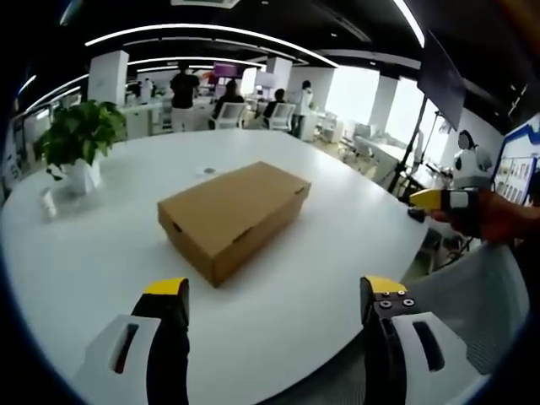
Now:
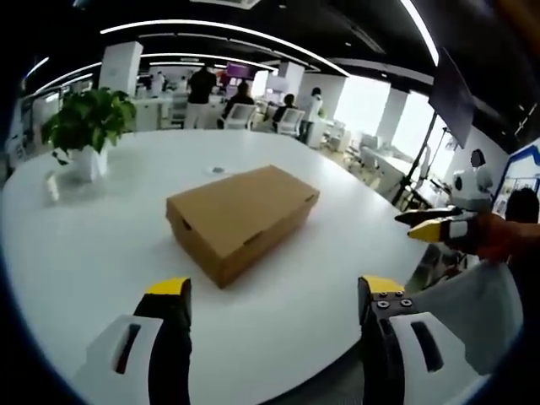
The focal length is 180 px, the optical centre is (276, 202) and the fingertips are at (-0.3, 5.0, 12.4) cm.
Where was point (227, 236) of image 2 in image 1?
[216, 236]
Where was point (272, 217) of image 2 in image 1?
[261, 213]
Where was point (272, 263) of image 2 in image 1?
[265, 259]
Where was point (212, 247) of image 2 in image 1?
[201, 247]
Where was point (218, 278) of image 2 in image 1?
[212, 277]
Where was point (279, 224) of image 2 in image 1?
[267, 219]
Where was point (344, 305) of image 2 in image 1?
[342, 299]
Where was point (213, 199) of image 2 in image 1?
[201, 199]
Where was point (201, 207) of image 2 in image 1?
[190, 208]
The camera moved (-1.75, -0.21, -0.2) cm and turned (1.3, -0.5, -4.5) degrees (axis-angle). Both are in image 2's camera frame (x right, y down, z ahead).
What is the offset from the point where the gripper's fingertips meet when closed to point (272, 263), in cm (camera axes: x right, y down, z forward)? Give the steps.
Same point in image 1: (265, 259)
Lens distortion: small
Without the rotation = (265, 259) rotated by (-1.3, 0.5, 4.5) degrees = (262, 262)
Parallax in x = 262 - 272 = -10 px
Pixels from centre = 262 - 276 = -14 px
Depth = (focal length * move right - pixels from centre * move ahead) / parallax = (180 * (-1.75) - (-14) * (-0.2)) / (-10) = (-315 - 2.8) / (-10) = -317.8 / (-10) = 31.8 cm
Right of the camera ≈ -0.6 cm
Down from the camera ≈ 11.3 cm
From the fingertips = (right, down, depth) - fingertips = (-0.6, 11.3, 31.8) - (-0.3, 5.0, 12.4) = (-0.3, 6.3, 19.4) cm
Between the fingers? no
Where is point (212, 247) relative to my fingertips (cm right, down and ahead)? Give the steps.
Same point in image 1: (201, 247)
Lens distortion: too large to triangulate
Depth ≈ 21.5 cm
Right of the camera ≈ -8.2 cm
Down from the camera ≈ 5.8 cm
From the fingertips = (right, down, depth) - fingertips = (-8.2, 5.8, 21.5) - (-0.3, 5.0, 12.4) = (-7.9, 0.8, 9.1) cm
Between the fingers? no
